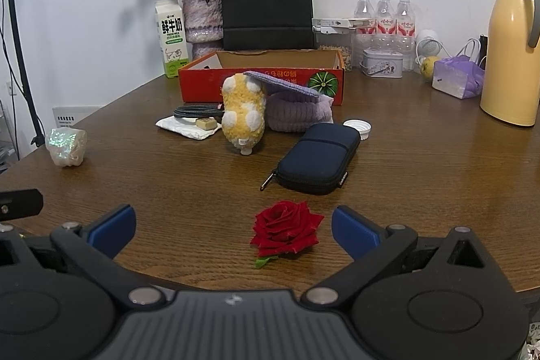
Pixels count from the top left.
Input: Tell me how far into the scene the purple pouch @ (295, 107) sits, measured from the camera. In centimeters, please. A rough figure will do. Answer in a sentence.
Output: The purple pouch @ (295, 107) is at a depth of 42 cm.
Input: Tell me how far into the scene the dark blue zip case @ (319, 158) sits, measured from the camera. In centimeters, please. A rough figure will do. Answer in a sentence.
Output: The dark blue zip case @ (319, 158) is at a depth of 33 cm.
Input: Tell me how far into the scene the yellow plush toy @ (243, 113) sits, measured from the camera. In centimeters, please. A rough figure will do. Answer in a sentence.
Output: The yellow plush toy @ (243, 113) is at a depth of 38 cm.
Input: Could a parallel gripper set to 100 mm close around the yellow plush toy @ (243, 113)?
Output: Yes.
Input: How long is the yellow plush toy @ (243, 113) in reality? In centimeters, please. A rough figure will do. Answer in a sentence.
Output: The longest measurement of the yellow plush toy @ (243, 113) is around 11 cm.
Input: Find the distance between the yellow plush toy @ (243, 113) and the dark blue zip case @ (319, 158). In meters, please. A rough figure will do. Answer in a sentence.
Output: A straight line from the yellow plush toy @ (243, 113) to the dark blue zip case @ (319, 158) would be 0.11 m long.
